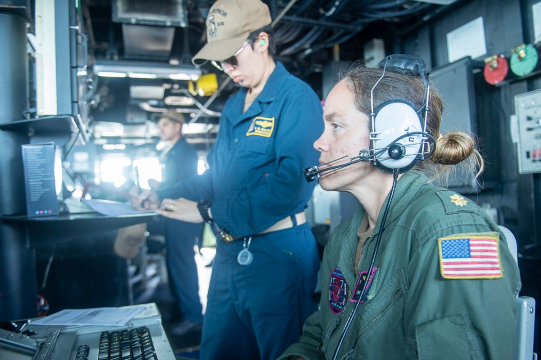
From the image, estimate how long the headset seen at <392, 127> really is. I need it in m. Digits only. -> 0.242
From the image, estimate how long the white ear cup of headset seen at <394, 129> really is. I need it in m. Digits only. -> 0.109
open gripper how much for the white ear cup of headset seen at <394, 129>, in m? Digits only. -> 0.077
Give the depth of the headset seen at <392, 127> relative to the camera. I need it in m. Digits only. -> 0.757
Guess how far the white ear cup of headset seen at <394, 129> is from the lens. I need it in m. Digits only. -> 0.755
